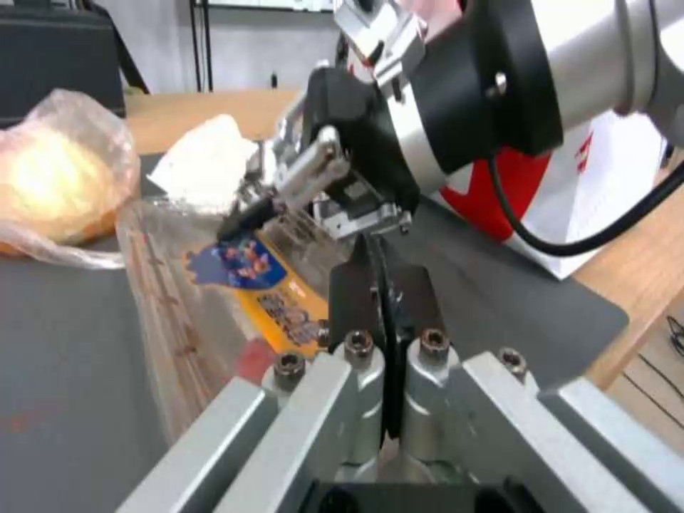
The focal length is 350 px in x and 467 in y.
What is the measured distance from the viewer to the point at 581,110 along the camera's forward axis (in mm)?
133

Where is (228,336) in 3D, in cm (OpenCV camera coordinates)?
(-6.2, 3.2, 19.0)

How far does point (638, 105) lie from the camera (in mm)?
129

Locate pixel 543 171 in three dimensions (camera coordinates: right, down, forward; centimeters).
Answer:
(14.5, -4.7, 24.6)

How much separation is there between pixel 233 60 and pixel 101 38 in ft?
9.371

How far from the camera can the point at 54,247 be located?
0.220 meters

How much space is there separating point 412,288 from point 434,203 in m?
0.251

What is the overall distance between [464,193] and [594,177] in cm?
9.1

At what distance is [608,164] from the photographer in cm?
24.8

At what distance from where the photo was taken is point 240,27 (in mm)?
2938

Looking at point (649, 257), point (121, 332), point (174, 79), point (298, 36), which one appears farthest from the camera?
point (298, 36)

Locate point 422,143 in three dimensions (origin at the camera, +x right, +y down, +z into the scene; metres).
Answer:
(0.035, -0.038, 0.152)

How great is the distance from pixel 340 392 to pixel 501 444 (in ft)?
0.111

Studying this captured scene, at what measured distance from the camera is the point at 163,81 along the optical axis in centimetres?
274.0

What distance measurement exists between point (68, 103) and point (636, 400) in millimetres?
1638

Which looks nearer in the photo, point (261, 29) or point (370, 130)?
point (370, 130)

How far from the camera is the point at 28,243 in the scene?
21.7cm

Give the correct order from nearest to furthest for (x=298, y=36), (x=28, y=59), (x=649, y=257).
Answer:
(x=649, y=257)
(x=28, y=59)
(x=298, y=36)

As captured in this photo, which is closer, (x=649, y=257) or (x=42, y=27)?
(x=649, y=257)

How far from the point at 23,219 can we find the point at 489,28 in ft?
0.908

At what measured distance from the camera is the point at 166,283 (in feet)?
0.684

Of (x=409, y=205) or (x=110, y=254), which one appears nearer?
(x=409, y=205)

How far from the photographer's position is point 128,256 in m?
0.228
